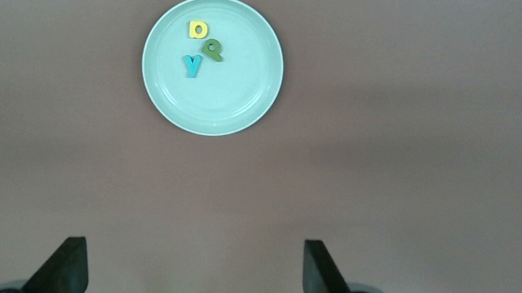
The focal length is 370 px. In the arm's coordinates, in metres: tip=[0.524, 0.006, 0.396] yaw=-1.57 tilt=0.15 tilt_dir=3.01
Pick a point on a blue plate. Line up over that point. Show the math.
Blue plate: pixel (208, 97)
Where the gripper would land: (217, 82)
Error right in the picture ≈ -0.014 m
Error up in the picture ≈ -0.022 m
Picture right, in the arm's axes = (cos(yaw), sin(yaw)) = (cos(-1.57), sin(-1.57)) = (0.001, -1.000)
Picture up, in the arm's axes = (-sin(yaw), cos(yaw)) = (1.000, 0.001)
Move = error right × picture right + error up × picture up = -0.014 × (0.001, -1.000) + (-0.022) × (1.000, 0.001) = (-0.022, 0.014) m
Goal = tip + move = (0.524, 0.006) + (-0.022, 0.014) = (0.502, 0.020) m
Length of the move = √((-0.022)² + 0.014²) = 0.026 m
Lined up to begin with (within 0.02 m)? 0.026 ≥ 0.02, so no
